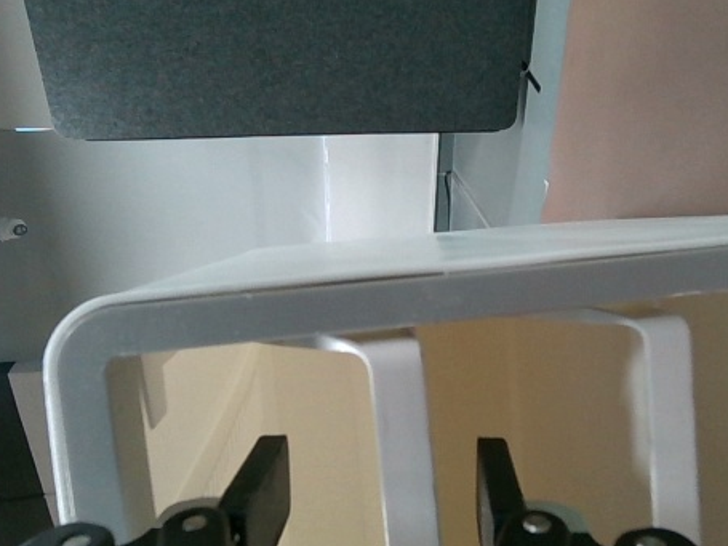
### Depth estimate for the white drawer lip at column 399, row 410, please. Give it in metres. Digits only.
0.133

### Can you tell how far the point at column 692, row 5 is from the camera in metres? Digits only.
0.367

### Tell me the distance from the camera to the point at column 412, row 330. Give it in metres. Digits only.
0.138

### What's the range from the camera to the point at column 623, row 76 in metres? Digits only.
0.457

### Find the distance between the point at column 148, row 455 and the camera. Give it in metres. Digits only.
0.153

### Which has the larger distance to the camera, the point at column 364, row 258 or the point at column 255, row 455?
point at column 364, row 258

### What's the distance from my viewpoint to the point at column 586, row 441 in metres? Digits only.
0.202

